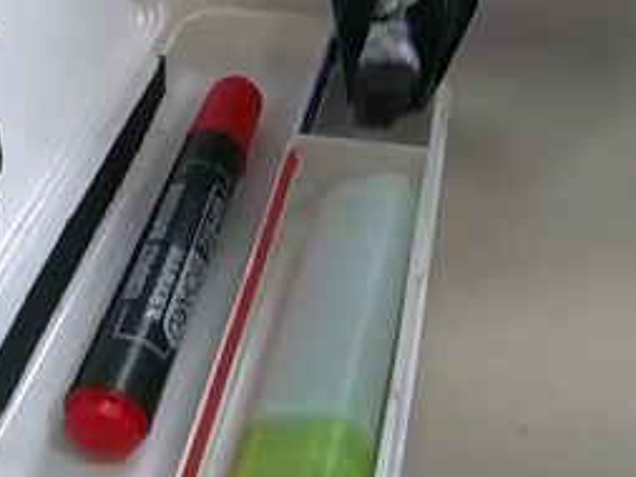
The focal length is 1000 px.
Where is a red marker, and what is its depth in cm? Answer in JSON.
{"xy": [111, 397], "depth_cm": 20.2}
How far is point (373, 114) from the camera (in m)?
0.29
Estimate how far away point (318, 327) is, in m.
0.22
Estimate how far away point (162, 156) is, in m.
0.29
